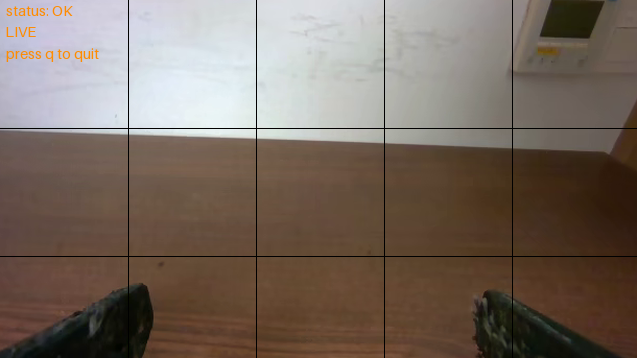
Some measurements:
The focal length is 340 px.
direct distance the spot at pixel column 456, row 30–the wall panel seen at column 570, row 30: 18 centimeters
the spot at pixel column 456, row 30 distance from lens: 54 centimeters
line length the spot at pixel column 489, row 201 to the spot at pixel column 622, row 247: 15 centimeters
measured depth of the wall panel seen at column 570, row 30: 53 centimeters
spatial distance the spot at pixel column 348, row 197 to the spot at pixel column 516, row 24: 39 centimeters
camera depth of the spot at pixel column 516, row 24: 53 centimeters
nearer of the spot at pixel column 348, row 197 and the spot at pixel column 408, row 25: the spot at pixel column 348, row 197
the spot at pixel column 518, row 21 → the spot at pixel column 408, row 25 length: 17 centimeters
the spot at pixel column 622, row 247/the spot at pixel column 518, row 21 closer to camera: the spot at pixel column 622, row 247
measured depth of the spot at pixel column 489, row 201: 47 centimeters
